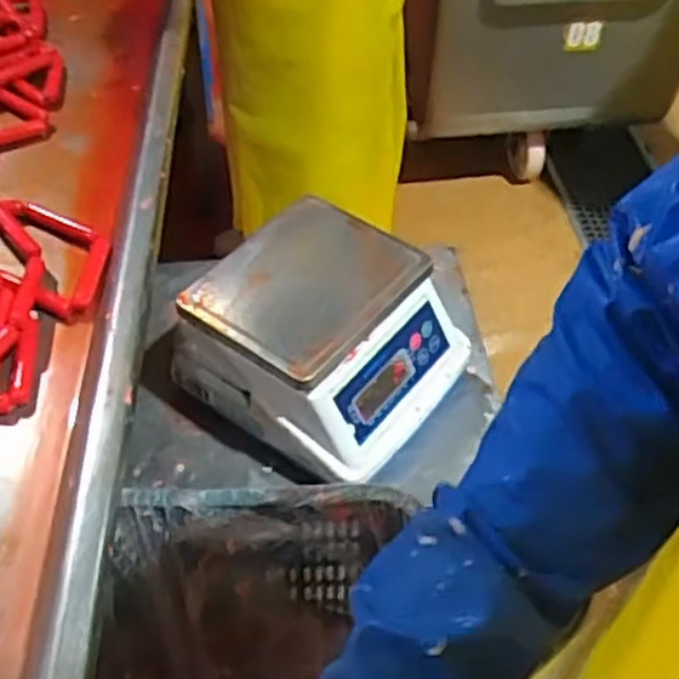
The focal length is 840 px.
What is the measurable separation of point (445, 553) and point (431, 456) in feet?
1.528

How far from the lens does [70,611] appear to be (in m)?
0.585

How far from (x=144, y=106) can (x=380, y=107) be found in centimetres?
65.1

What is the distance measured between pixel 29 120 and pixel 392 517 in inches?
25.12

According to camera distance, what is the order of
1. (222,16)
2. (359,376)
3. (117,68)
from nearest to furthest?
(359,376)
(117,68)
(222,16)

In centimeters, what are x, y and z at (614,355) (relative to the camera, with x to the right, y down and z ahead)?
(13.4, 0.8, 41.6)

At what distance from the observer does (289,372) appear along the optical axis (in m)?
0.777

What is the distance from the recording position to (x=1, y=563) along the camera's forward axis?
24.21 inches

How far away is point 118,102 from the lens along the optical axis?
1054 millimetres

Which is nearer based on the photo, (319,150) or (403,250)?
(403,250)

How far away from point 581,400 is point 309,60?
1173 millimetres

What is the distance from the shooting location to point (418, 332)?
0.875 m

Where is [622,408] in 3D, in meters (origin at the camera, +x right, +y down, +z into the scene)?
(0.137, 0.033, 0.412)

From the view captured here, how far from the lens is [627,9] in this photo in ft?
6.075

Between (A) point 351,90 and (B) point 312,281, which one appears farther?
(A) point 351,90

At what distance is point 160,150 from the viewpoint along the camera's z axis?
3.097 feet

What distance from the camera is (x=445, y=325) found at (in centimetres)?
90.8

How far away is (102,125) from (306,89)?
1.824ft

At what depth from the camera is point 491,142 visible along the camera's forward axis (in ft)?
6.892

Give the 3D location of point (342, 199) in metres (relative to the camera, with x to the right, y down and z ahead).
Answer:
(0.006, -0.285, 1.708)

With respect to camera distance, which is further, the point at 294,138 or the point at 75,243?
the point at 294,138

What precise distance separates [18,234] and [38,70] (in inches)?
13.17

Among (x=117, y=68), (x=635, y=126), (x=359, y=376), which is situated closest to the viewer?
(x=359, y=376)
